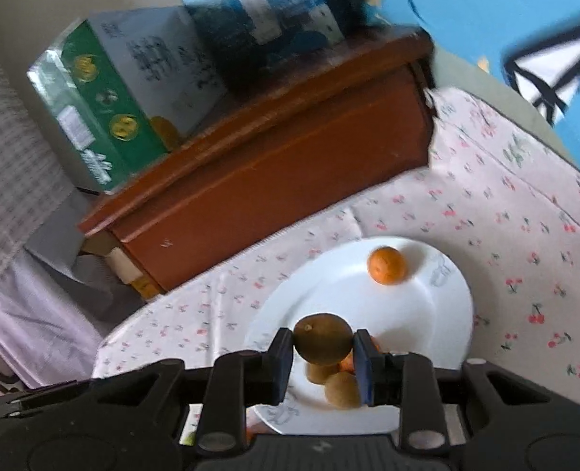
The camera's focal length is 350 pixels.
**Question:** Of the brown wooden cabinet near x=278, y=162 and the brownish-green kiwi near x=324, y=339, is the latter farther from the camera? (yes/no)
**Answer:** No.

**Question:** Of the spot at pixel x=182, y=39 and the spot at pixel x=577, y=169, is the latter farther from the camera? (yes/no)
**Answer:** No.

**Question:** Of the spot at pixel x=340, y=160 and the spot at pixel x=425, y=15, is the latter farther from the camera? (yes/no)
**Answer:** No.

**Question:** Of the spot at pixel x=478, y=32 and the spot at pixel x=426, y=120, is the latter farther from the camera? (yes/no)
**Answer:** Yes.

**Question:** Tell me the distance from the viewpoint to the spot at pixel x=155, y=102. Measure in centimeters. Roughly is fine. Tell me briefly.
**Answer:** 38 centimeters, roughly.

